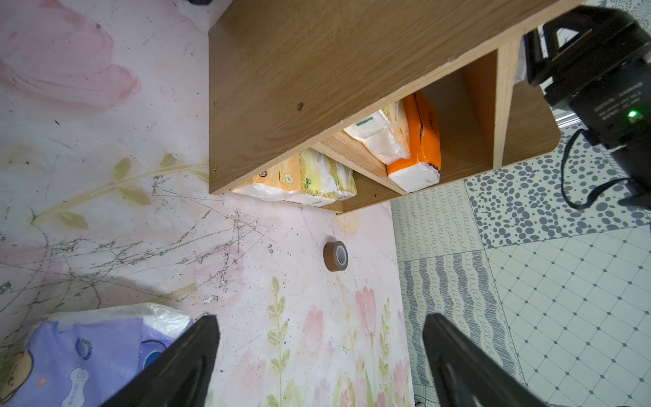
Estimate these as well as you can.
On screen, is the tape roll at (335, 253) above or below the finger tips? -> above
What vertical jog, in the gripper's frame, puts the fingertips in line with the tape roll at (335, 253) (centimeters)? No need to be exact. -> down: 21 centimeters
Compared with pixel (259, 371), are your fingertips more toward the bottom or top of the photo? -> top
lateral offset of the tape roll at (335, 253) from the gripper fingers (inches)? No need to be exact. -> right: 1 inch
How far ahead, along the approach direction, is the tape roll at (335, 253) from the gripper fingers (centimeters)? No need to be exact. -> about 30 centimeters
